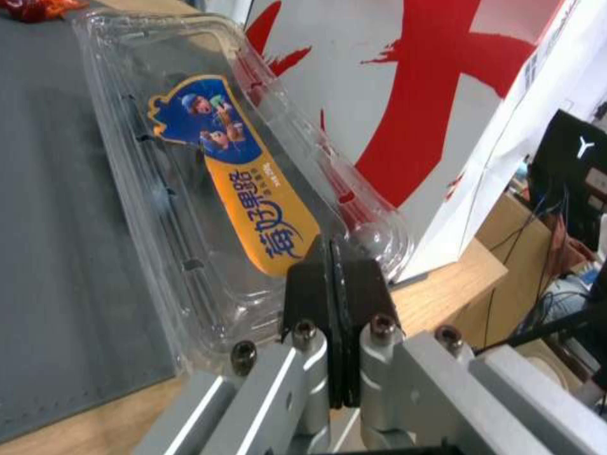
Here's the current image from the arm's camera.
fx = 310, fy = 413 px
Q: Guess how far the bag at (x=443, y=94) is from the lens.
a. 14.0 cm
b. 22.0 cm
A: b
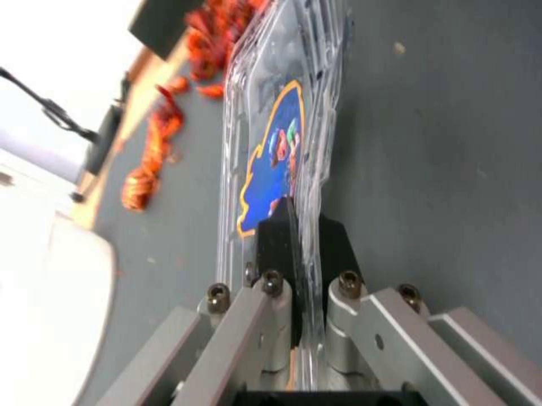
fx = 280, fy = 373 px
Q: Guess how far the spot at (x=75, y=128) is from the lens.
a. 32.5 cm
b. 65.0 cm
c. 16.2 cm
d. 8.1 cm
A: b
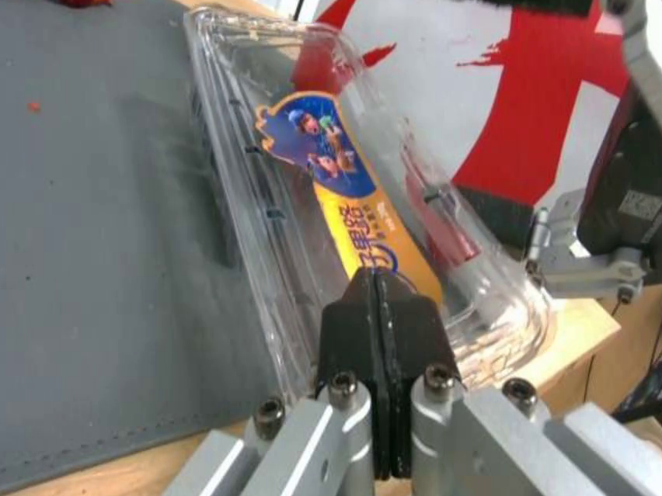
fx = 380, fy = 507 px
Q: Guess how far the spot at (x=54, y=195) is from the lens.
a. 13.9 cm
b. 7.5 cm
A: a
